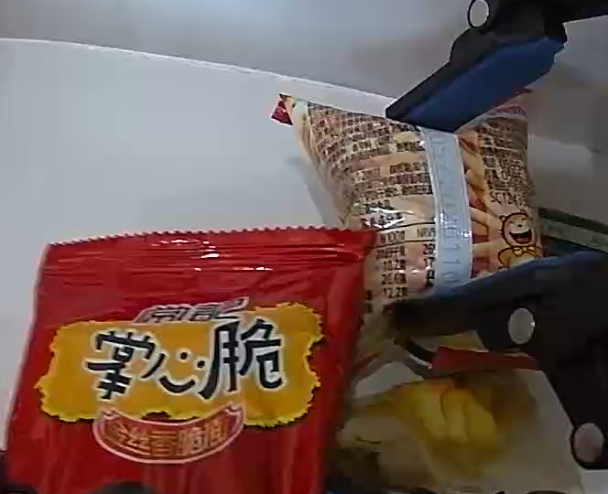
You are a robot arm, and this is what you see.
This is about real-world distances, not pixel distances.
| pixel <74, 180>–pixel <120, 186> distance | 1.6 centimeters. |
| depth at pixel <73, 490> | 11.3 centimeters. |
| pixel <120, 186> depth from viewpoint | 21.8 centimeters. |
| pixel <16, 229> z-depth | 21.1 centimeters. |
